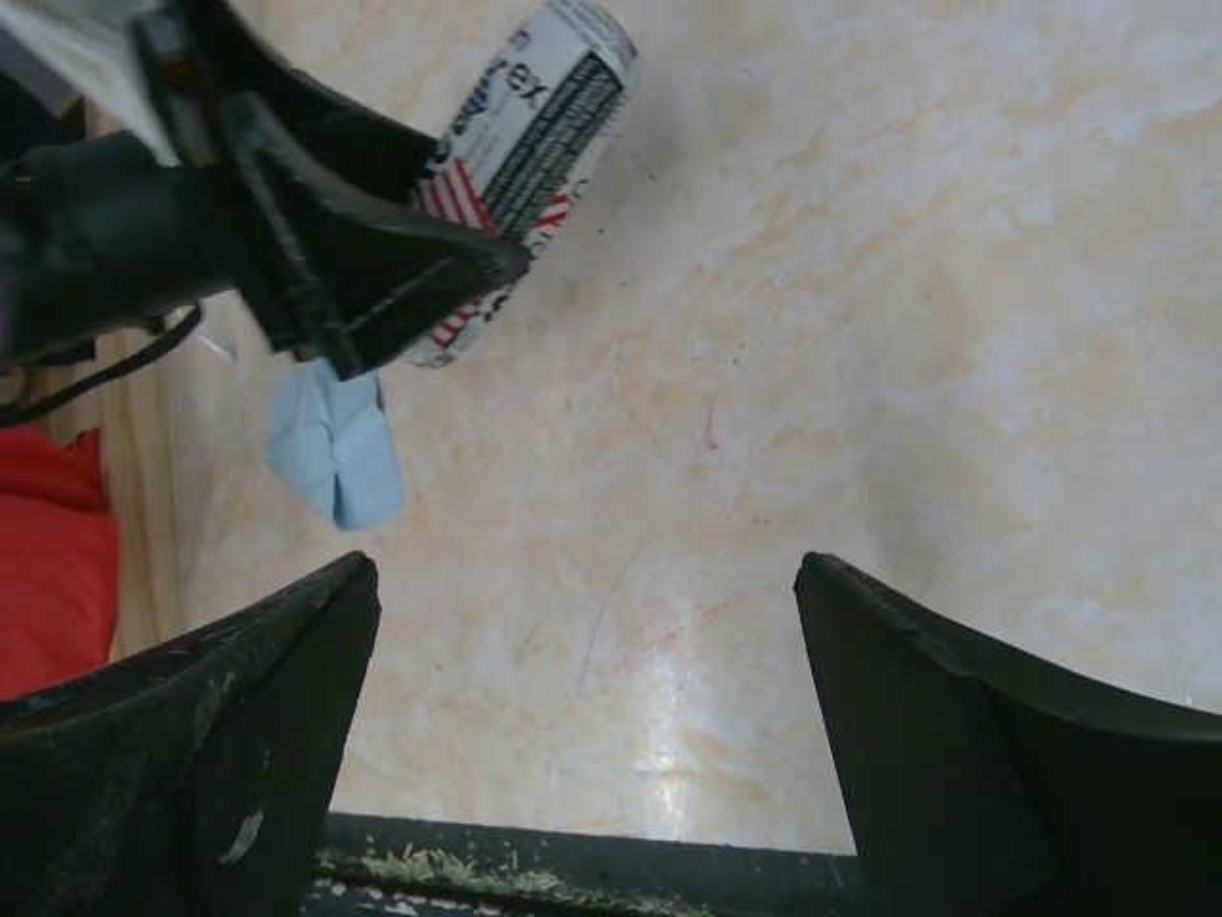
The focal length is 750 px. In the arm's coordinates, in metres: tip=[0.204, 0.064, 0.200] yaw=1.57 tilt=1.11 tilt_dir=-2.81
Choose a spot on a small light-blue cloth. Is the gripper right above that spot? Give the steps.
Small light-blue cloth: pixel (329, 444)
Where the gripper would land: (853, 567)
Offset right in the picture: about -0.339 m
Offset up in the picture: about 0.080 m
Picture right, in the arm's axes = (cos(yaw), sin(yaw)) = (cos(1.57), sin(1.57)) = (0.001, 1.000)
Picture up, in the arm's axes = (-sin(yaw), cos(yaw)) = (-1.000, 0.001)
Move = offset right * picture right + offset up * picture up = -0.339 * (0.001, 1.000) + 0.080 * (-1.000, 0.001) = (-0.080, -0.339) m
New position = tip + move = (0.204, 0.064) + (-0.080, -0.339) = (0.124, -0.275) m
Distance to move = sqrt((-0.080)^2 + (-0.339)^2) = 0.348 m
Lined up (within 0.02 m)? 0.348 >= 0.02, so no
